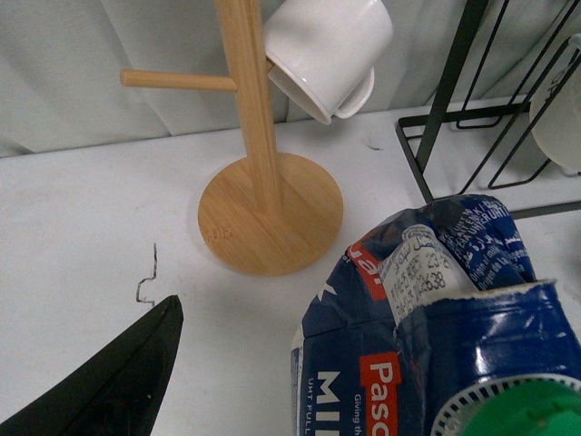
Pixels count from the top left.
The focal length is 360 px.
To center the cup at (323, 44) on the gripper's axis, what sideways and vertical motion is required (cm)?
You'd move 0.9cm right and 5.5cm up.
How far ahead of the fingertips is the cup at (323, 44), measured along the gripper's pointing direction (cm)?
The cup at (323, 44): 14.3cm.
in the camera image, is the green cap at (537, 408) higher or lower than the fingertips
In the camera image, the green cap at (537, 408) appears lower than the fingertips.
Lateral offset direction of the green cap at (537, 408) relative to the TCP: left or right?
It's right for the green cap at (537, 408).
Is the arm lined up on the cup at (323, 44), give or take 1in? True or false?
false
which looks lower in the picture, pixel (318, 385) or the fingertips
Pixel (318, 385) is lower in the picture.
